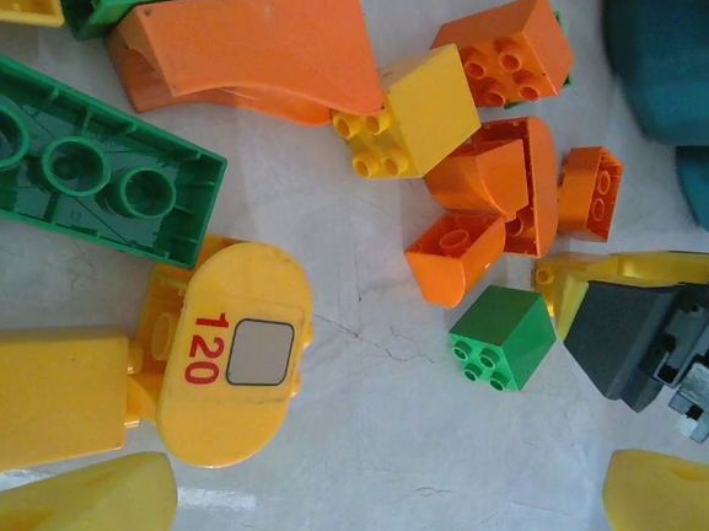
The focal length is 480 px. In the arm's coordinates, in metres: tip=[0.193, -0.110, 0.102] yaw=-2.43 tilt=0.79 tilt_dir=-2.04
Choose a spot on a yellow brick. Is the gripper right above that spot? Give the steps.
Yellow brick: at (429, 117)
Where the gripper would land: (247, 394)
Error right in the picture ≈ 0.071 m
Error up in the picture ≈ 0.080 m
Picture right, in the arm's axes = (cos(yaw), sin(yaw)) = (cos(-2.43), sin(-2.43)) = (-0.757, -0.653)
Picture up, in the arm's axes = (-sin(yaw), cos(yaw)) = (0.653, -0.757)
Move = error right * picture right + error up * picture up = 0.071 * (-0.757, -0.653) + 0.080 * (0.653, -0.757) = (-0.002, -0.107) m
New position = tip + move = (0.193, -0.110) + (-0.002, -0.107) = (0.191, -0.217) m
Length of the move = sqrt((-0.002)^2 + (-0.107)^2) = 0.107 m
Lined up (within 0.02 m)? 0.107 >= 0.02, so no
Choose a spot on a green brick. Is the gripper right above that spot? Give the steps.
Green brick: at (503, 338)
Where the gripper would land: (247, 394)
Error right in the picture ≈ 0.125 m
Error up in the picture ≈ -0.009 m, after correcting for the viewing angle (in raw pixels, the point is above the landing spot)
Picture right, in the arm's axes = (cos(yaw), sin(yaw)) = (cos(-2.43), sin(-2.43)) = (-0.757, -0.653)
Picture up, in the arm's axes = (-sin(yaw), cos(yaw)) = (0.653, -0.757)
Move = error right * picture right + error up * picture up = 0.125 * (-0.757, -0.653) + (-0.009) * (0.653, -0.757) = (-0.101, -0.075) m
New position = tip + move = (0.193, -0.110) + (-0.101, -0.075) = (0.092, -0.185) m
Length of the move = sqrt((-0.101)^2 + (-0.075)^2) = 0.126 m
Lined up (within 0.02 m)? 0.126 >= 0.02, so no
